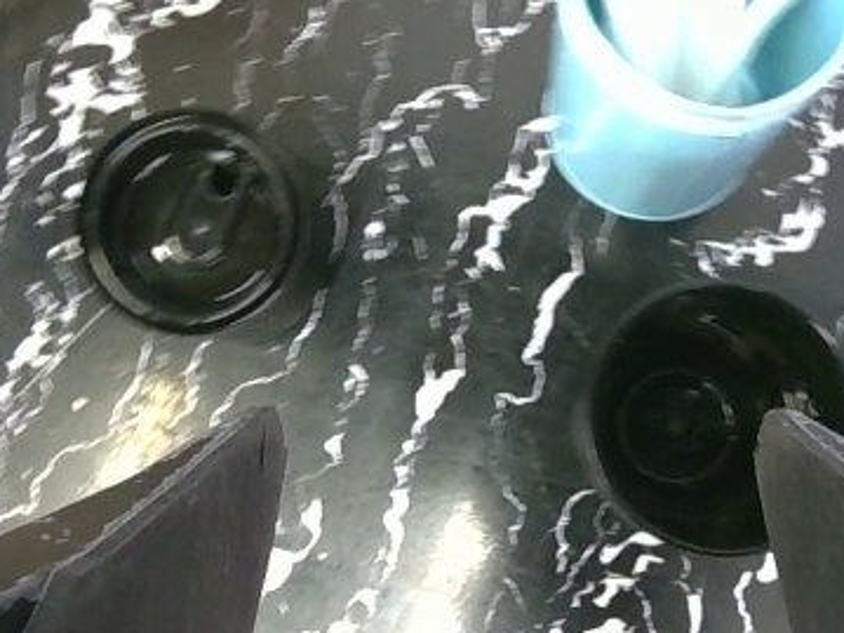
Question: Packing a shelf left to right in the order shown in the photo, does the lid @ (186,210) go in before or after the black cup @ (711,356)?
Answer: before

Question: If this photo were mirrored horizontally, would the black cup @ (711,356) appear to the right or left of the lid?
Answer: left

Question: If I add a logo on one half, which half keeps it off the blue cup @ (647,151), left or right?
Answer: left

